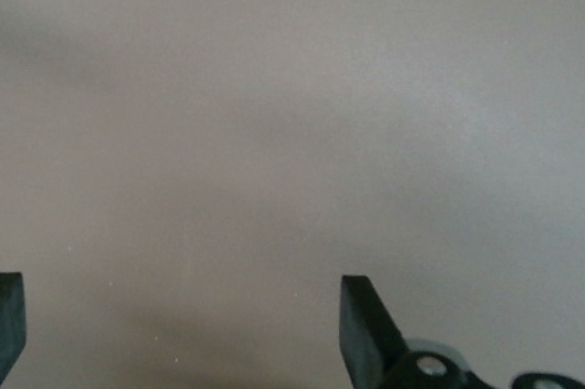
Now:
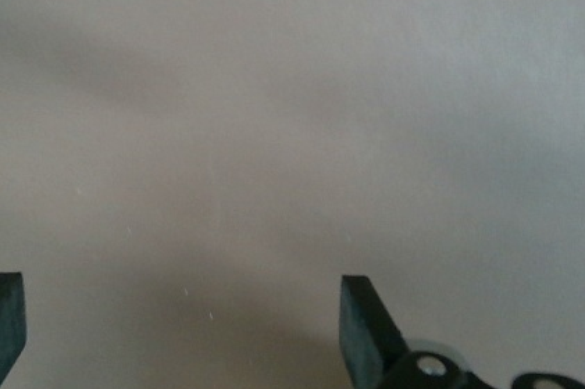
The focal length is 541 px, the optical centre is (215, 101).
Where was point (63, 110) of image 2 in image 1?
[61, 179]
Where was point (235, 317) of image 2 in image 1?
[198, 359]
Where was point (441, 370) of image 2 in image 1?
on the gripper
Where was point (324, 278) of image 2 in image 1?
[274, 326]
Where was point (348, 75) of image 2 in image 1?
[300, 159]
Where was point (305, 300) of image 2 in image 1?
[257, 345]
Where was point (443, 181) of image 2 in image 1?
[374, 247]
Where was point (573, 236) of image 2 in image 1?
[474, 294]
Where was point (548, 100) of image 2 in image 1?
[456, 185]
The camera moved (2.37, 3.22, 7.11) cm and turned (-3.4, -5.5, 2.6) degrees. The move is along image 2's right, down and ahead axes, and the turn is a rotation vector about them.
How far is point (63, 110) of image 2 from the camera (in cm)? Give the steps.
Same point in image 1: (61, 179)
Lens distortion: small
With the camera's turn undone = (61, 179) rotated by (3.4, 5.5, -2.6) degrees = (120, 151)
Parallax in x = 120 - 63 = 57 px
Pixels from centre = 120 - 215 = -95 px
Depth = (focal length · move right - pixels from centre · move ahead) / parallax = (541 · 2.37 - (-95) · 7.11) / 57 = (1282.17 - (-675.45)) / 57 = 1957.62 / 57 = 34.3 cm
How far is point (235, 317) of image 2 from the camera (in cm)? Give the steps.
Same point in image 1: (198, 359)
Lens distortion: small
With the camera's turn undone = (198, 359) rotated by (3.4, 5.5, -2.6) degrees = (260, 321)
Parallax in x = 260 - 235 = 25 px
Pixels from centre = 260 - 215 = 45 px
Depth = (focal length · move right - pixels from centre · move ahead) / parallax = (541 · 2.37 - 45 · 7.11) / 25 = (1282.17 - 319.95) / 25 = 962.22 / 25 = 38.5 cm
